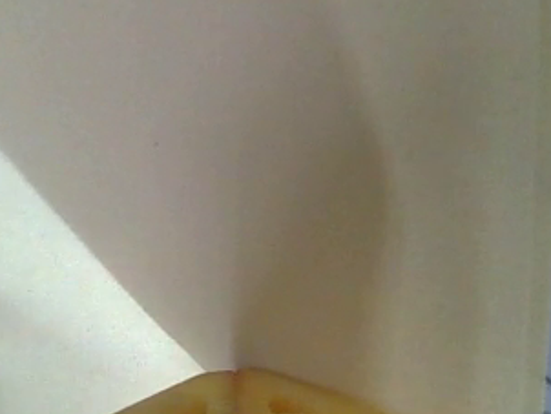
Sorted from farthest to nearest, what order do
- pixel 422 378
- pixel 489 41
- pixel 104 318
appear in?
pixel 104 318
pixel 422 378
pixel 489 41

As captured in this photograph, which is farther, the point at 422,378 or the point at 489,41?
the point at 422,378

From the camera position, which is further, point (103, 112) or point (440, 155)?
point (103, 112)

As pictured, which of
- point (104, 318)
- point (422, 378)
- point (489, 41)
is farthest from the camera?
point (104, 318)

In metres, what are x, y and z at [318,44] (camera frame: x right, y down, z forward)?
(0.004, -0.015, 0.067)

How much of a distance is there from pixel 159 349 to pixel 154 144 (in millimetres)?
34

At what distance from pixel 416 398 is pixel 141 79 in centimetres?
4.7

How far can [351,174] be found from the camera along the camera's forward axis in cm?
7.1

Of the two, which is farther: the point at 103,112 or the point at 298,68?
the point at 103,112

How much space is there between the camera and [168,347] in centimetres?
10.4

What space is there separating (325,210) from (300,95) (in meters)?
0.013

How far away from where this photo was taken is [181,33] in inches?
3.03

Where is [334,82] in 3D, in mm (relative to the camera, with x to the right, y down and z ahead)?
(6, -12, 68)

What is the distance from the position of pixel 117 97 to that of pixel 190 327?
3.3 cm

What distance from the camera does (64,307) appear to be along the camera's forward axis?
11.8 cm

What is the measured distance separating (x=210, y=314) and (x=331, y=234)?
0.026 meters

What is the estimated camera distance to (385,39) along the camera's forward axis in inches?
2.46

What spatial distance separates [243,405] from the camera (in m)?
0.081

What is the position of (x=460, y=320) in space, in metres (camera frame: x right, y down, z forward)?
(0.018, 0.011, 0.071)

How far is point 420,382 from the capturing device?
0.254 feet

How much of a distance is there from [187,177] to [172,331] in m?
0.026

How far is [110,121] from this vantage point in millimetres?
91

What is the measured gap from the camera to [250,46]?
7.2cm
